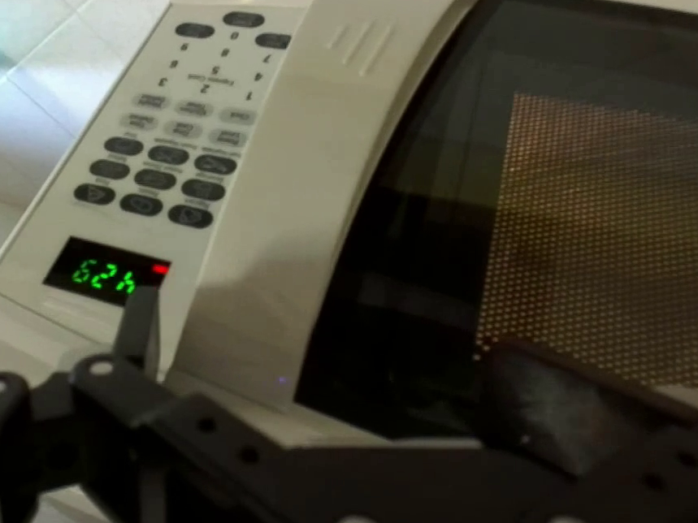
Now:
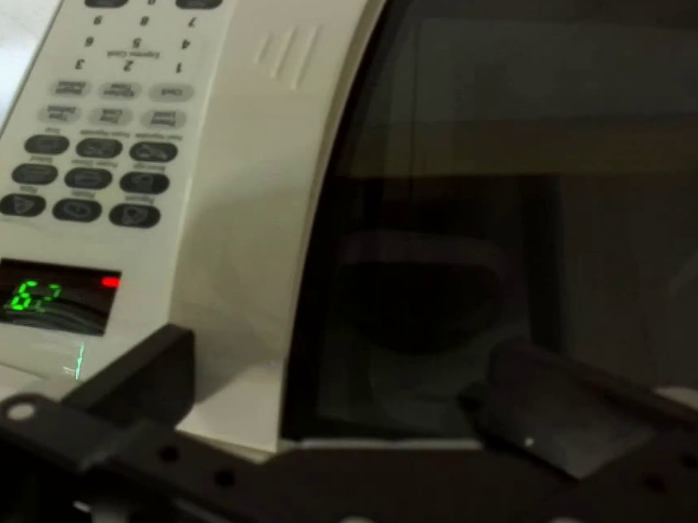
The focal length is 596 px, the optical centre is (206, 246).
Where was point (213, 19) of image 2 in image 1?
[285, 58]
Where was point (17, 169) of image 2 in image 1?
[95, 163]
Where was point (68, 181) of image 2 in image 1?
[137, 179]
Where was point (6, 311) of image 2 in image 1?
[67, 281]
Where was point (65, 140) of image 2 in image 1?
[140, 145]
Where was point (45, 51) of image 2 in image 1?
[134, 68]
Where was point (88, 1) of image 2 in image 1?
[178, 29]
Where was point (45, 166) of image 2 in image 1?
[119, 164]
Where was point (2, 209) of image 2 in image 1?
[77, 195]
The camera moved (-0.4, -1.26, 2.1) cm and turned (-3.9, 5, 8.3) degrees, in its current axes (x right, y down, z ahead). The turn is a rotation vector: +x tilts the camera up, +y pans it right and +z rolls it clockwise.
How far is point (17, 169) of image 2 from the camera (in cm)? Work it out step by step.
Match in image 1: (95, 163)
Lens distortion: small
Without the rotation = (95, 163) rotated by (3.9, -5, -8.3) degrees = (24, 140)
Shift in y = 140 − 169 = -29 px
Pixels from centre = 140 − 246 = -106 px
Depth = (focal length × move down − pixels from centre × move ahead) ÷ shift = (596 × (-1.26) − (-106) × 2.1) ÷ (-29) = (-750.96 − (-222.6)) ÷ (-29) = -528.36 ÷ (-29) = 18.2 cm
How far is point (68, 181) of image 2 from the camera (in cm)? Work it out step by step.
Match in image 1: (137, 179)
Lens distortion: small
Without the rotation = (137, 179) rotated by (3.9, -5, -8.3) degrees = (71, 151)
Shift in y = 151 − 181 = -30 px
Pixels from centre = 151 − 246 = -95 px
Depth = (focal length × move down − pixels from centre × move ahead) ÷ shift = (596 × (-1.26) − (-95) × 2.1) ÷ (-30) = (-750.96 − (-199.5)) ÷ (-30) = -551.46 ÷ (-30) = 18.4 cm
